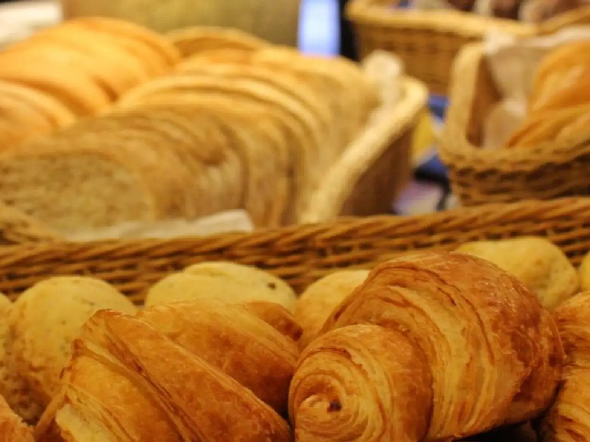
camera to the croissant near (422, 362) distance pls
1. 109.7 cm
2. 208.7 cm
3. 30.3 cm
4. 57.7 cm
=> 4
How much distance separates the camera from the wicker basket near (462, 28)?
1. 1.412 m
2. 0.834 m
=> 1
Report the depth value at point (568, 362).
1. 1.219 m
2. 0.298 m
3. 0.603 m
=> 3
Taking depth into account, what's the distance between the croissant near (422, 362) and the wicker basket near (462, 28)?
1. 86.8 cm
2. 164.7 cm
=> 1
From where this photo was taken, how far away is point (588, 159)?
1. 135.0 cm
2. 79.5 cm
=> 2
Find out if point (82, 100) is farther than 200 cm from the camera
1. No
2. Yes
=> 1
